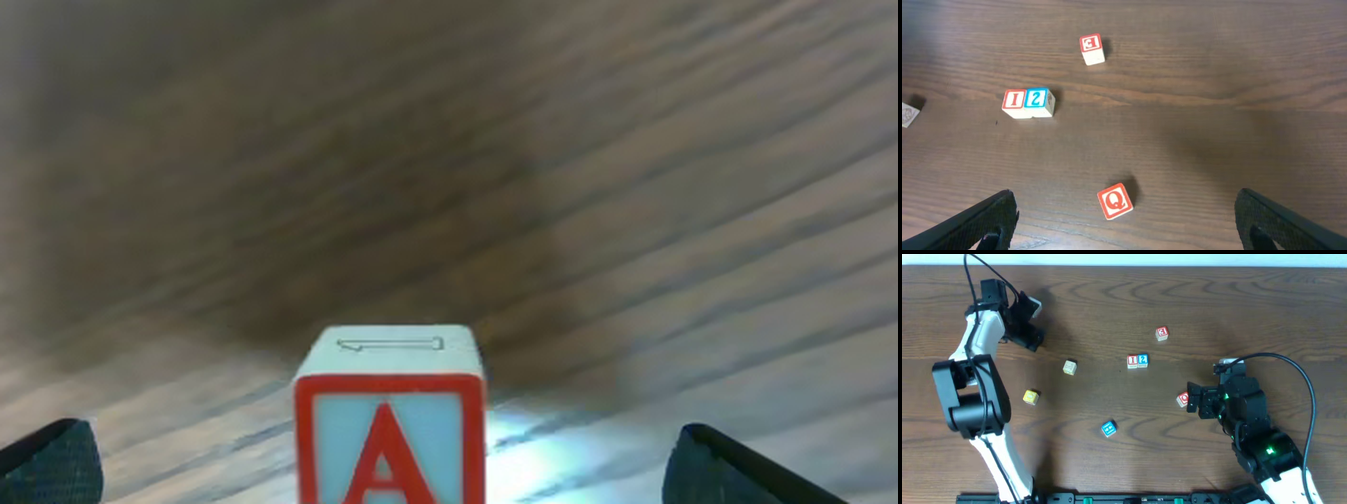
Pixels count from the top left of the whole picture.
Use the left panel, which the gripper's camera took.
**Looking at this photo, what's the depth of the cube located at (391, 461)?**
About 3.6 inches

